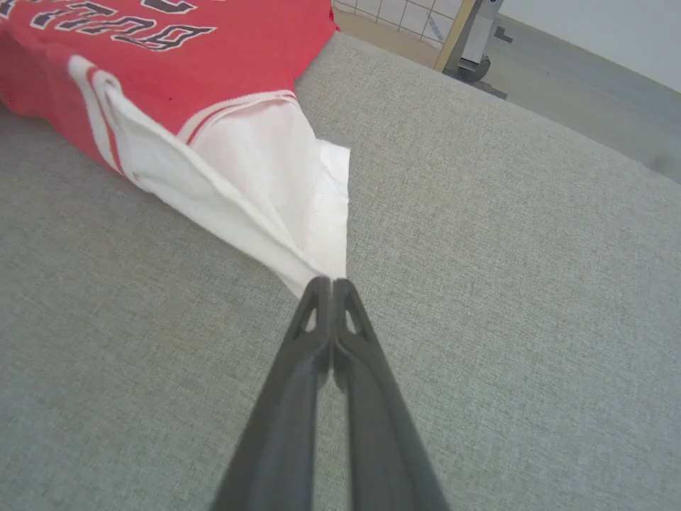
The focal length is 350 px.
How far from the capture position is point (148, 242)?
0.558 ft

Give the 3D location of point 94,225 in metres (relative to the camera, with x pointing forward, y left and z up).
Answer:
(0.169, 0.124, 0.015)

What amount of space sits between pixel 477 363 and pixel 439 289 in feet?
0.133

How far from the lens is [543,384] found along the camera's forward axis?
0.181m

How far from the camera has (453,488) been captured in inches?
5.97

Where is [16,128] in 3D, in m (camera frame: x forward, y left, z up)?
(0.182, 0.184, 0.073)

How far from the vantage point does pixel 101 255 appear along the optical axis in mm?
163

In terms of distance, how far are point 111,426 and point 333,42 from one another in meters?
0.287

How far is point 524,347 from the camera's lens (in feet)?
0.615

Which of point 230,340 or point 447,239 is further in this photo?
point 447,239

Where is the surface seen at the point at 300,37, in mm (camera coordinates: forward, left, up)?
(263, 30, 166)

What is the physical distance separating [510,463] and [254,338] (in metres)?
0.130

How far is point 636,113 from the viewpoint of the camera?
86.9 cm

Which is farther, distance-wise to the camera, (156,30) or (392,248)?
(156,30)

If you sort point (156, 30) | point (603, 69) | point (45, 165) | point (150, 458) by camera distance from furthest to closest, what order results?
point (603, 69) → point (156, 30) → point (45, 165) → point (150, 458)

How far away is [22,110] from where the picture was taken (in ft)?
0.596

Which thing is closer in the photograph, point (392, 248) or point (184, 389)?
point (184, 389)

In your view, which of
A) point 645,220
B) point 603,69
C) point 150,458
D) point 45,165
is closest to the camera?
point 150,458

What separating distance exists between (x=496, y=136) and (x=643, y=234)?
119 millimetres

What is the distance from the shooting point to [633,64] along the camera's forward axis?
0.775 m

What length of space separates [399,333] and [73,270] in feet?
0.528

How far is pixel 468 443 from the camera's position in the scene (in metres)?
0.161

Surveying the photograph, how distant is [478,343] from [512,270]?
52 millimetres
